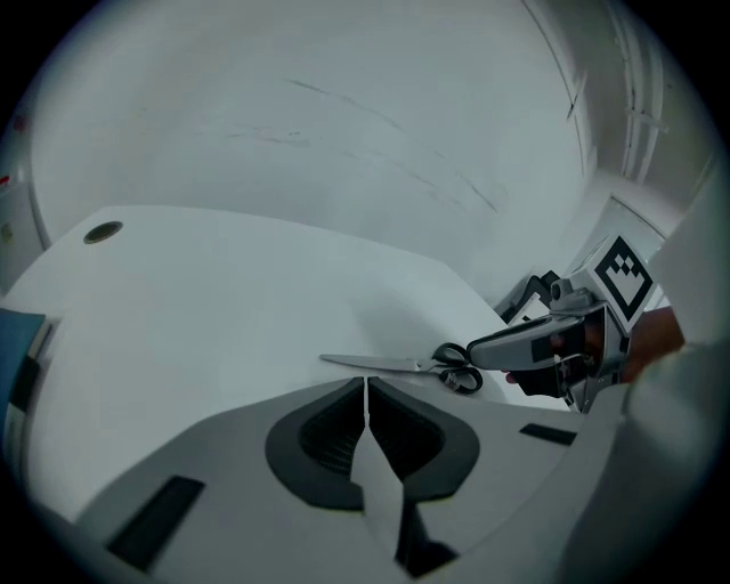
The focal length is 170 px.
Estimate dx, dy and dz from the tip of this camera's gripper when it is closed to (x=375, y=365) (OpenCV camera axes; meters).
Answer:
(0.002, 0.009, 0.030)

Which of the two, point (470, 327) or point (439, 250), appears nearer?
point (470, 327)

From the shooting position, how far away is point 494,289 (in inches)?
50.70

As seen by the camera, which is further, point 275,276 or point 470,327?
point 470,327

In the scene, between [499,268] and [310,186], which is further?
[499,268]

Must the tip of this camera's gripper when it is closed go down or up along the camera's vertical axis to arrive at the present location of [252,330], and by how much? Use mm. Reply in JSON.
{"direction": "up", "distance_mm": 23}

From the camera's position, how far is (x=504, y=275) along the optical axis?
1210 millimetres

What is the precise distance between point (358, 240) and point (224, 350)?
32.8cm

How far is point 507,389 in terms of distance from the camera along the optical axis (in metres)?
0.18

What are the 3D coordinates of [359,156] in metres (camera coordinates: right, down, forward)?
(-0.012, -0.393, 0.423)

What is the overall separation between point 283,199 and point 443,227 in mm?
633

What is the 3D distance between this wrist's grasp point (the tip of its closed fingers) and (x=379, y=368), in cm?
3.4

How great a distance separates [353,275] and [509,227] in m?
1.15

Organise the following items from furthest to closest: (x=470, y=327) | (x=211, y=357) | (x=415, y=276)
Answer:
(x=415, y=276)
(x=470, y=327)
(x=211, y=357)

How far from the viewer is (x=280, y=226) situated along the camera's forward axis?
278 mm

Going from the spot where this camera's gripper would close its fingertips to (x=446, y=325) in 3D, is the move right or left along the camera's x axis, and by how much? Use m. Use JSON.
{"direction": "right", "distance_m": 0.117}

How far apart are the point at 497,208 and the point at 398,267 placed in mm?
822

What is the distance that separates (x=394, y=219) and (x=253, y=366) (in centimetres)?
61.8

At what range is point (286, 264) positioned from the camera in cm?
20.4

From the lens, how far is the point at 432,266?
45.9cm

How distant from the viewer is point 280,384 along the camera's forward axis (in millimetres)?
100

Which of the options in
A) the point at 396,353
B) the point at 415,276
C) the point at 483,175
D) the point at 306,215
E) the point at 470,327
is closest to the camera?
the point at 396,353

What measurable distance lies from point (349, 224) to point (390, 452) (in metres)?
0.58

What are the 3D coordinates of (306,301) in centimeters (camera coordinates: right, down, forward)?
(-5.8, 0.9, 16.9)

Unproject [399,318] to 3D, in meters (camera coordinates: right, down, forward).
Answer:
(0.045, 0.033, 0.210)

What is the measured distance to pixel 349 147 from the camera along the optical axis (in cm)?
39.8

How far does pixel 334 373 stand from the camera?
4.85 inches
